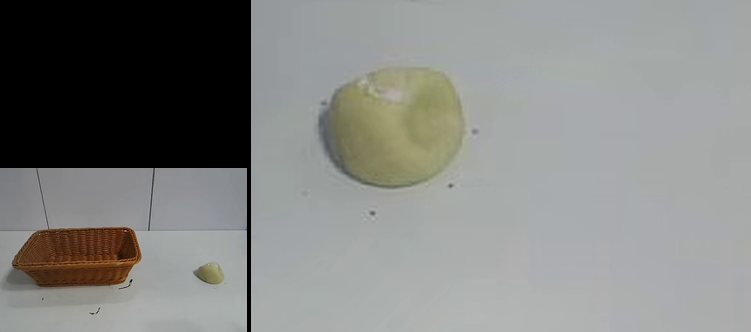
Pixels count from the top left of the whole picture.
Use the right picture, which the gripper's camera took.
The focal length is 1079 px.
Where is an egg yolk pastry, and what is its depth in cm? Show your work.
Pixel: (397, 126)
Opposite edges: (381, 71), (405, 186)
Apparent size = sqrt((405 - 381)^2 + (186 - 71)^2) = 117 px
Physical size ≈ 5.1 cm
Depth = focal length * physical size / apparent size = 1079 * 5.1 / 117 = 47.0 cm
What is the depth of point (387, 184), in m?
0.47
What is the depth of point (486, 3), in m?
0.56
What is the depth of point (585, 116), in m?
0.50
